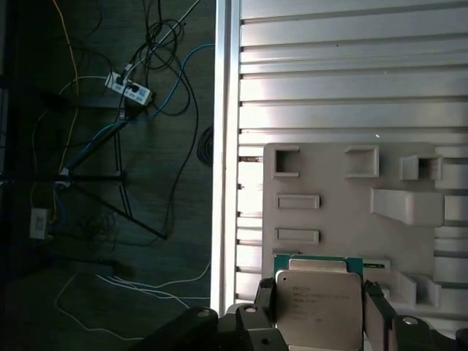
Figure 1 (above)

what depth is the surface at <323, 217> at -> about 390 mm
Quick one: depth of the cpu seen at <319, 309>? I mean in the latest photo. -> about 145 mm
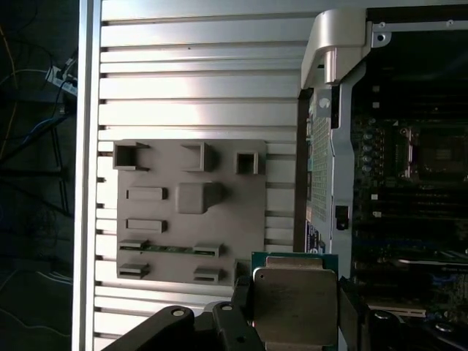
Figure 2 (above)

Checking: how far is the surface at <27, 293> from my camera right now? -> about 1438 mm
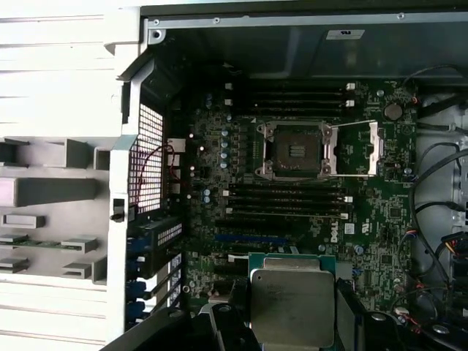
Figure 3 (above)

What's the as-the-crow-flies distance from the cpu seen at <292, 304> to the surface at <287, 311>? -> about 5 mm
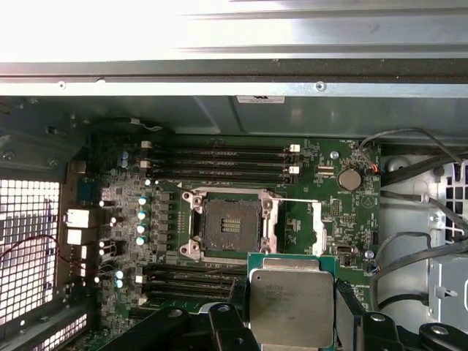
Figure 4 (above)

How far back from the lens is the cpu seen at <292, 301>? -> about 149 mm
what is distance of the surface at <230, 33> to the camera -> about 319 mm
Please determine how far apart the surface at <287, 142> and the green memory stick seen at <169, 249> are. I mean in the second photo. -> about 222 mm
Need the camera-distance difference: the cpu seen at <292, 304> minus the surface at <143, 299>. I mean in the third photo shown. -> about -136 mm
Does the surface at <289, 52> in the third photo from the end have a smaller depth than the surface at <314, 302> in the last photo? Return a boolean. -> false
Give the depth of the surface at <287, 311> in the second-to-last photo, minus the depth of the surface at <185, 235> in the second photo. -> -270 mm
